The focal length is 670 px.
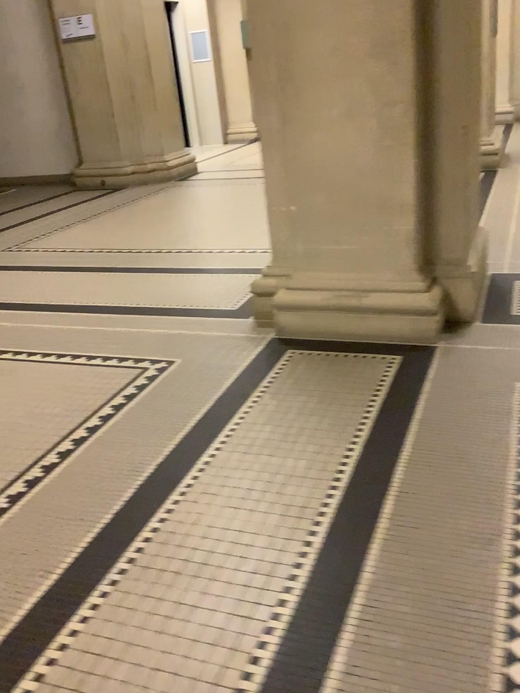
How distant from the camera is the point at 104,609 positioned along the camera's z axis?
5.11ft

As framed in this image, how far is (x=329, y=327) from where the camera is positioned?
9.34ft

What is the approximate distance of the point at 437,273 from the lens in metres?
2.86

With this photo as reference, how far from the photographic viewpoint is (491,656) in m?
1.32

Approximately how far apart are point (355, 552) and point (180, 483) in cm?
59

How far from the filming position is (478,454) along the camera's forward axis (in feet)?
6.44

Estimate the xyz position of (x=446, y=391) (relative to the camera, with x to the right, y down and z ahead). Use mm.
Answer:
(653, 156, 2349)

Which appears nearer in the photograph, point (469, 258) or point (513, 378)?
point (513, 378)

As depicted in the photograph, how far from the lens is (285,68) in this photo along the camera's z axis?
2.61 metres

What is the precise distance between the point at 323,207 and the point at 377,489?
1332 mm

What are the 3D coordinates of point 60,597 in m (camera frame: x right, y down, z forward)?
(-0.47, 0.59, 1.62)

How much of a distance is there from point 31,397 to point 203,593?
1.38m

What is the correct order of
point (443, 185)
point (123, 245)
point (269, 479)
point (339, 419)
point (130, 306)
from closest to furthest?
point (269, 479) < point (339, 419) < point (443, 185) < point (130, 306) < point (123, 245)

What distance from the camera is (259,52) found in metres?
2.71

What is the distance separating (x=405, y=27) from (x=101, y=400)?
1801 millimetres

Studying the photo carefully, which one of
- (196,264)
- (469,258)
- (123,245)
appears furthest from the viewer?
(123,245)

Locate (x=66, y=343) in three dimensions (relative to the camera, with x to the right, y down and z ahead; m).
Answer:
(-0.90, -0.01, 3.17)

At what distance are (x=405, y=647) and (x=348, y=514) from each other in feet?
1.47

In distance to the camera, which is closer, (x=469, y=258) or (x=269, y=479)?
(x=269, y=479)

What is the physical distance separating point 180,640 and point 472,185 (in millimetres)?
2120

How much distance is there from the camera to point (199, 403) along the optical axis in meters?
2.47

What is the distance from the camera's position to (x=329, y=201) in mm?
2753

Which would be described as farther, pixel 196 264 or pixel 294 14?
pixel 196 264
